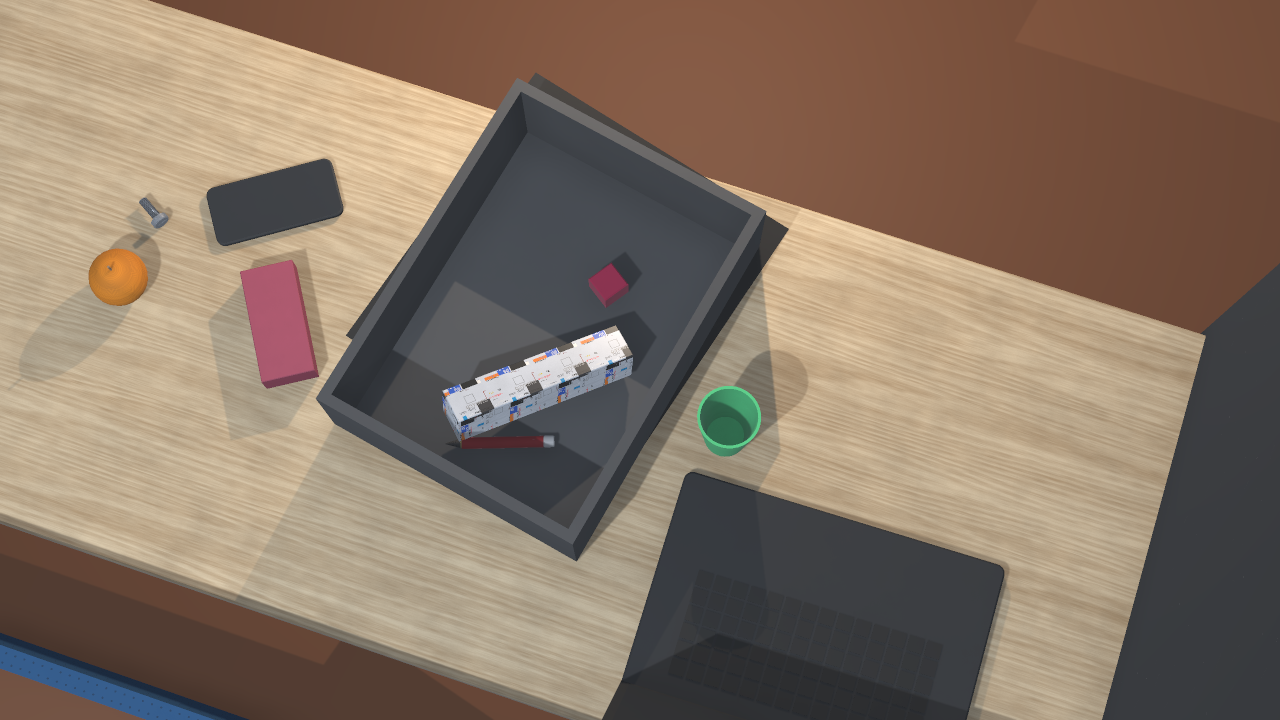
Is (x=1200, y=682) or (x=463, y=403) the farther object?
(x=463, y=403)

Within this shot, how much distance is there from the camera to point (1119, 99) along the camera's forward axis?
8.944 ft

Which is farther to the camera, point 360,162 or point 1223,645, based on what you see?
point 360,162

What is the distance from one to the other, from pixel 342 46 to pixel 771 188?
672 mm

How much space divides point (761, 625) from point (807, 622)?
4.8 cm

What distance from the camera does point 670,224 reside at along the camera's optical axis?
2.034 metres

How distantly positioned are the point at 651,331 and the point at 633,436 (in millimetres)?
184

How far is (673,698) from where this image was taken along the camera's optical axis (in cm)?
188.8

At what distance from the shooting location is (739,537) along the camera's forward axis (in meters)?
1.939

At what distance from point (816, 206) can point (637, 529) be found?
874 mm

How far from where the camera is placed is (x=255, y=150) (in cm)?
205.9

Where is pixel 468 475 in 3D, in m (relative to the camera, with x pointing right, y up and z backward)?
(-0.171, -0.115, -1.846)

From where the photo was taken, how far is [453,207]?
1.934 metres

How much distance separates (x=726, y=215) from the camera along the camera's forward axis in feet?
6.420

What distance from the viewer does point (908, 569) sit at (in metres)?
1.931

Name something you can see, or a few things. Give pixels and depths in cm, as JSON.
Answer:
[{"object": "laptop", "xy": [802, 617], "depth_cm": 191.8}, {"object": "bolt", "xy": [156, 216], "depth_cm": 202.0}]

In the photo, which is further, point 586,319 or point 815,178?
point 815,178

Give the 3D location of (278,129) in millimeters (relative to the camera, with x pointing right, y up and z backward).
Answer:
(-404, 258, -2065)
